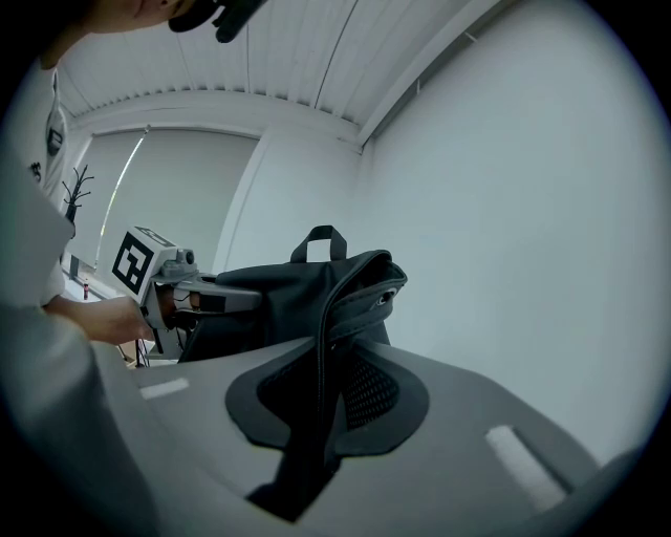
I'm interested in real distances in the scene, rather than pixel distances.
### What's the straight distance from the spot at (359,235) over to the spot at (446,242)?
81.3 centimeters

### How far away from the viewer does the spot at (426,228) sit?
67.4 centimeters

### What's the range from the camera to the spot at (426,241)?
66.1 centimeters

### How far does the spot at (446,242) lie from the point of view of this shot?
55.9 centimeters

